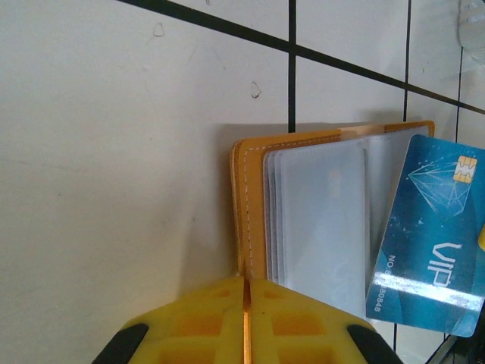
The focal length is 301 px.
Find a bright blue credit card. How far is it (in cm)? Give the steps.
Position in the image: (428, 236)
Edges: (419, 327), (461, 144)
Size in the image = sqrt((461 - 419)**2 + (327 - 144)**2) = 188 px
True size ~ 8.4 cm
Distance from the camera = focal length * true size / size in the image = 301 * 8.4 / 188 = 13.4 cm
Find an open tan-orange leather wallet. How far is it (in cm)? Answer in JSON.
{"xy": [254, 205], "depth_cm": 9.0}
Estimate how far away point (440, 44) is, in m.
0.201
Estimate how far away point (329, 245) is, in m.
0.112
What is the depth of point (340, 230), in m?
0.115
